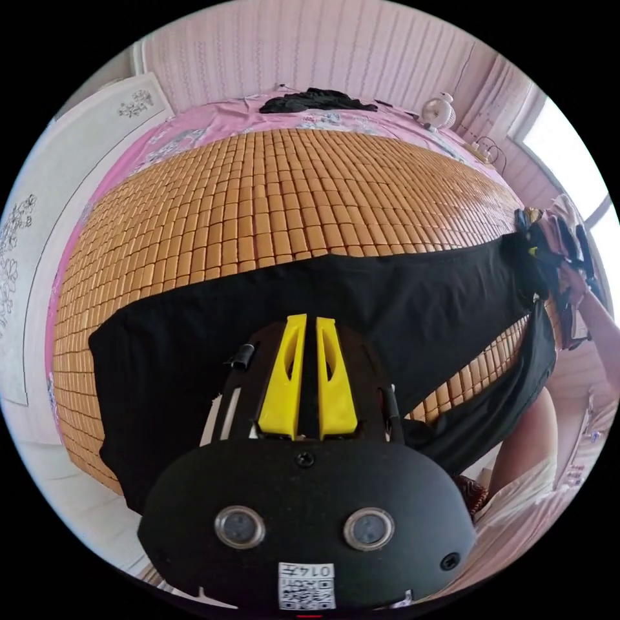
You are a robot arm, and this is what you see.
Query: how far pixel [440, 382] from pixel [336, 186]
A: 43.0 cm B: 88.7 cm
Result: A: 43.0 cm
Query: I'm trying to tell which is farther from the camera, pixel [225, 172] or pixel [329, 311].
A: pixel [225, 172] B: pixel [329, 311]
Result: A: pixel [225, 172]
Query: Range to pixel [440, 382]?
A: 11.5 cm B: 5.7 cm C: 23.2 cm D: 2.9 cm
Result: C: 23.2 cm
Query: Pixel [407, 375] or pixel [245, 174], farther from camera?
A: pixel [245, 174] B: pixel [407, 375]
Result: A: pixel [245, 174]
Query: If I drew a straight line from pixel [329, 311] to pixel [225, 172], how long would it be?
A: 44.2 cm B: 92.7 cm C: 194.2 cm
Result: A: 44.2 cm
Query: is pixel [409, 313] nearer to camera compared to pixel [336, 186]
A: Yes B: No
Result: A: Yes
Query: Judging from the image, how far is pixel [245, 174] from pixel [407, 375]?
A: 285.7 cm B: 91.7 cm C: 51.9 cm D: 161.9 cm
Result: C: 51.9 cm
